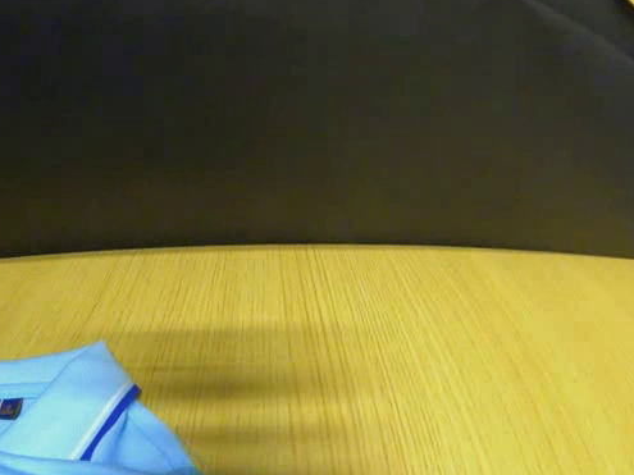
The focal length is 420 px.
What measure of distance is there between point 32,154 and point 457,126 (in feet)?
0.857

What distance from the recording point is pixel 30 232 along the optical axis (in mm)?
249

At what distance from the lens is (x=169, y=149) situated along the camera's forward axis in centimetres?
22.8

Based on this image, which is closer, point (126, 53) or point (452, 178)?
point (126, 53)

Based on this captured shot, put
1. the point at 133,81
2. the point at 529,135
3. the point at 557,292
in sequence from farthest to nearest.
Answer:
the point at 557,292 → the point at 529,135 → the point at 133,81

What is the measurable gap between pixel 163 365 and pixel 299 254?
0.443 ft

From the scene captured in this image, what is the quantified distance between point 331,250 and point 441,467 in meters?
0.185

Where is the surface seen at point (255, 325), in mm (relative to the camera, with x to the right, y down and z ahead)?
(-33, 55, 221)

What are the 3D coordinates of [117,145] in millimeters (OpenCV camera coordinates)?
(-112, -67, 219)

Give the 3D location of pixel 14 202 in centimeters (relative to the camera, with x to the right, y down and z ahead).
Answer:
(-20.0, -3.8, 22.7)

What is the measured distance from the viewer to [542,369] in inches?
8.29

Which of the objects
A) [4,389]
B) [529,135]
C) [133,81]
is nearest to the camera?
[4,389]

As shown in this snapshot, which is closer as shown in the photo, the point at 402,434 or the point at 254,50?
the point at 402,434

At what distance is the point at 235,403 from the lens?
6.75 inches

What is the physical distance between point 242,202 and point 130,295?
0.099m

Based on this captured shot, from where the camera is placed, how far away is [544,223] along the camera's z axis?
30.6cm

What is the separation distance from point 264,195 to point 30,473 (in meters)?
0.221

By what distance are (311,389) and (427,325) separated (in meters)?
0.088

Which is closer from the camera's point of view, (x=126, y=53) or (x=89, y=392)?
(x=89, y=392)

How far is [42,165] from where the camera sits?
21.4 cm

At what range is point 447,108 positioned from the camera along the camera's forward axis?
0.235 meters

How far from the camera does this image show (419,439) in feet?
0.535

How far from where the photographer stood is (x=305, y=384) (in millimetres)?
187
